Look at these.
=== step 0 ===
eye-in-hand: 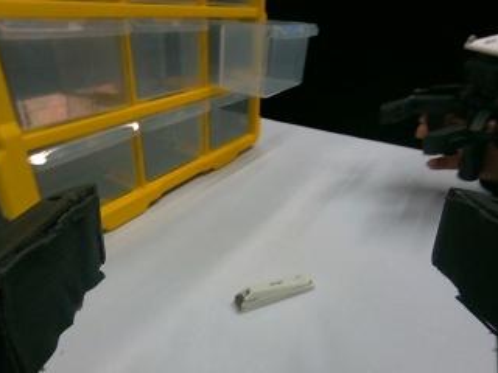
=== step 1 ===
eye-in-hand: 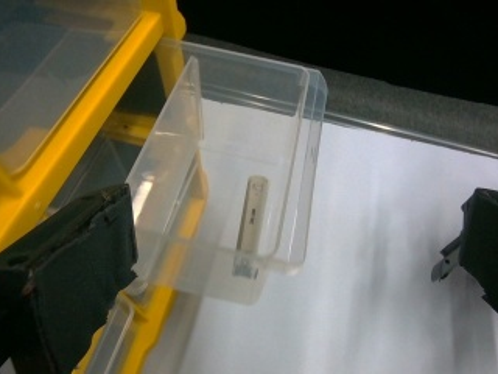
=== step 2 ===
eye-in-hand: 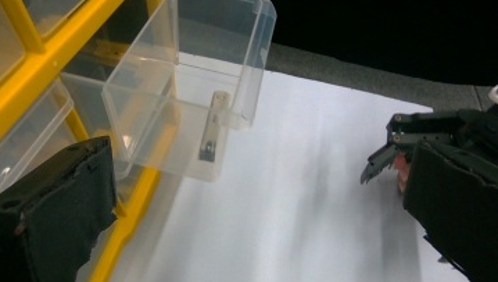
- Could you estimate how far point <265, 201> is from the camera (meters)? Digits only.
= 0.342
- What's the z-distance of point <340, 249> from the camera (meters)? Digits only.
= 0.322
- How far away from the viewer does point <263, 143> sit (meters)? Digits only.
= 0.390
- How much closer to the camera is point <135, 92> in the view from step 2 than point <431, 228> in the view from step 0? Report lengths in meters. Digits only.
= 0.236
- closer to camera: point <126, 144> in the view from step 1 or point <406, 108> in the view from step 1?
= point <126, 144> in the view from step 1
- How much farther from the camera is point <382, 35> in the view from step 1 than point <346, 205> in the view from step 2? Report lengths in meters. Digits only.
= 0.756
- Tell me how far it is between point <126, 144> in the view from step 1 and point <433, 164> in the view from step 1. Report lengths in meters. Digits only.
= 0.352
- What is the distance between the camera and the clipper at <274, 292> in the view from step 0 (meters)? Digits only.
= 0.278
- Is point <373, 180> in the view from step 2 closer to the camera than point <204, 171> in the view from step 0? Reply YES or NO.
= YES
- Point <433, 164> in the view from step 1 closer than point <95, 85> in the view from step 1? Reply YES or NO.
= NO
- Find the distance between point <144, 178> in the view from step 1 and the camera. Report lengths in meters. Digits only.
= 0.165
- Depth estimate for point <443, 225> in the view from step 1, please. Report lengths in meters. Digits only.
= 0.359
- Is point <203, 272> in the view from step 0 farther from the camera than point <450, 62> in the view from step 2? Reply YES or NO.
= NO
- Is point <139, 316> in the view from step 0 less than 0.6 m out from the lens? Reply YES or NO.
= YES
